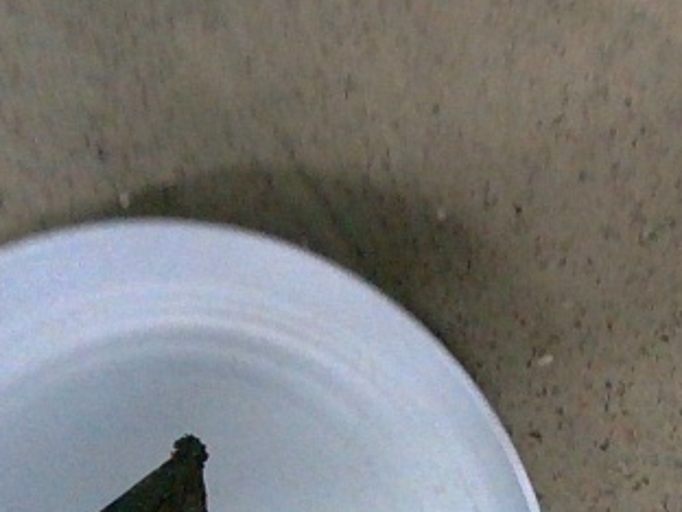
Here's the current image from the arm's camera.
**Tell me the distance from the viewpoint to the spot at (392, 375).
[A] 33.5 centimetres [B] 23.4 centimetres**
B

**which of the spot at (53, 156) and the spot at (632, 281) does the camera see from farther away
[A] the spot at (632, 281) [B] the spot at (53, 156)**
B

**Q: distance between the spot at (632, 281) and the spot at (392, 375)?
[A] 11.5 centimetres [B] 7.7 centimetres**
B

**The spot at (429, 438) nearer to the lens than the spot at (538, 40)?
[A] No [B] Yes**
B

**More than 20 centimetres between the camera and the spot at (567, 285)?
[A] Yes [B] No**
A

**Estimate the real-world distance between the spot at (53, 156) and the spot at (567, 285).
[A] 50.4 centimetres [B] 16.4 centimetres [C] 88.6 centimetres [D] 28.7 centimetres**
B

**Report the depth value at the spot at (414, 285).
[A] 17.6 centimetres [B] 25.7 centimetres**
B

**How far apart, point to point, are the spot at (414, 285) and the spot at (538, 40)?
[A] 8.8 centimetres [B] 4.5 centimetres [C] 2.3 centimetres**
A

